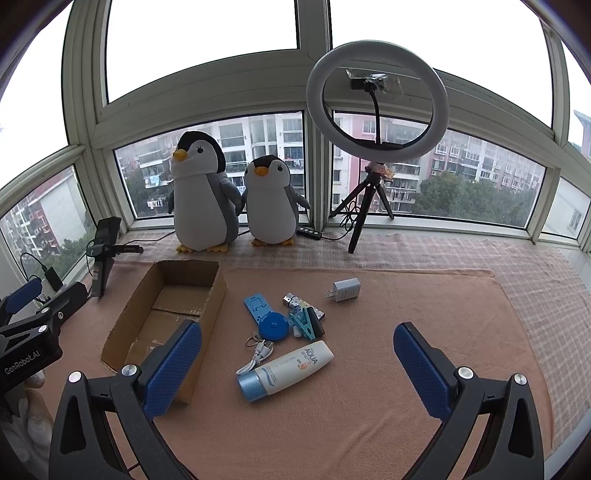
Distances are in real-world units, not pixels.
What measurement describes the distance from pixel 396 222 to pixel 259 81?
511mm

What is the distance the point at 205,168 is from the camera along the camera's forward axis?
1.506 ft

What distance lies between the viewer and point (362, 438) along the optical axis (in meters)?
0.221

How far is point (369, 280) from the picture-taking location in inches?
17.86

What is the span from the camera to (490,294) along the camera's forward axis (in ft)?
1.263

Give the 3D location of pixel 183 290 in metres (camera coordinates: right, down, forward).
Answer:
(-0.242, 0.073, 0.442)

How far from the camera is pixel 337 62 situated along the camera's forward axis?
0.827 ft

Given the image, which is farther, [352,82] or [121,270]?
[121,270]

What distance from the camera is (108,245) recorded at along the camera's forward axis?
17.08 inches

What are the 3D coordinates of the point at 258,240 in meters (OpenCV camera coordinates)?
(-0.098, -0.041, 0.570)

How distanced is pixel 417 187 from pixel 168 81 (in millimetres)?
720

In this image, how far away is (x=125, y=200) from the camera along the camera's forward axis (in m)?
0.628

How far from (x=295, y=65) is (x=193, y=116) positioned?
0.271 metres

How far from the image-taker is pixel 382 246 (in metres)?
0.546

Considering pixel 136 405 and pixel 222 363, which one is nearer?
pixel 136 405

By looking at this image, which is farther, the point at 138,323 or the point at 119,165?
the point at 119,165

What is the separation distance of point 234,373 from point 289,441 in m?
0.135
